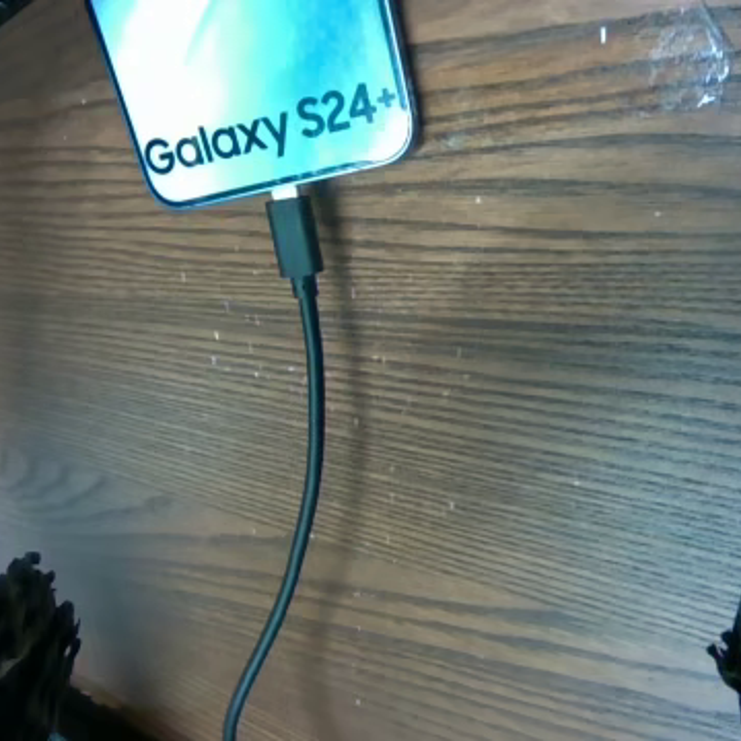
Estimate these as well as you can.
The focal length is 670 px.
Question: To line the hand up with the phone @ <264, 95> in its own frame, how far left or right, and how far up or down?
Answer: left 3.7 centimeters, up 6.4 centimeters

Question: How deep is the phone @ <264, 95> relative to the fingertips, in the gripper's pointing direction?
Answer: roughly 10.5 centimeters

